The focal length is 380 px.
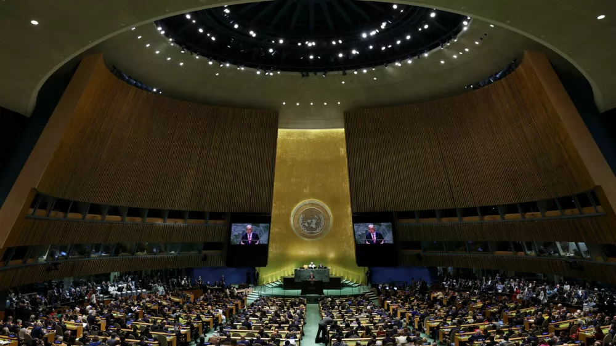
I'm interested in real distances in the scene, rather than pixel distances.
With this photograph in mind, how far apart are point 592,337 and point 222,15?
1711 centimetres

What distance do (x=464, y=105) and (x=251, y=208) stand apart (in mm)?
12625

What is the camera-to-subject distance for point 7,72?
11469 millimetres

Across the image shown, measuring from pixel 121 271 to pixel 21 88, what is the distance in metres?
9.44

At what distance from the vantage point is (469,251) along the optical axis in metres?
20.3

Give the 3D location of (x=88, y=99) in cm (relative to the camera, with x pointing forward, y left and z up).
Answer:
(1482, 850, 285)

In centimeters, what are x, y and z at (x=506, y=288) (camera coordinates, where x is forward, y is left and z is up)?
(1894, -983, -572)

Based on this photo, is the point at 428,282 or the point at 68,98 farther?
the point at 428,282

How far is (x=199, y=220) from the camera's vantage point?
21.8 metres

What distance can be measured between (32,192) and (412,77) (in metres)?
16.9

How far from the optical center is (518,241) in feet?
57.6

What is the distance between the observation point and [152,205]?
19172 mm

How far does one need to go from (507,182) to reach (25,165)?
19.3 meters

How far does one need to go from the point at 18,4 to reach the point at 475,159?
1810 cm

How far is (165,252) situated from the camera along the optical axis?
20859 millimetres

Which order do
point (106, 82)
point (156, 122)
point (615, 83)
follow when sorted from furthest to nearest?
point (156, 122) > point (106, 82) > point (615, 83)

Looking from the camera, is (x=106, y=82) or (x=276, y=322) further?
(x=106, y=82)

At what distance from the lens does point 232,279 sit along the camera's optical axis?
24.1 meters

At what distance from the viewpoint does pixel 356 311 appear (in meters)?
14.3

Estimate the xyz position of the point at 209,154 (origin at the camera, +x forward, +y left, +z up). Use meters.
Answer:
(21.00, 5.43, 1.00)

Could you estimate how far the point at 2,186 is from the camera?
13.6 meters

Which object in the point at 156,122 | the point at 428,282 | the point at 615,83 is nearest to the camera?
the point at 615,83
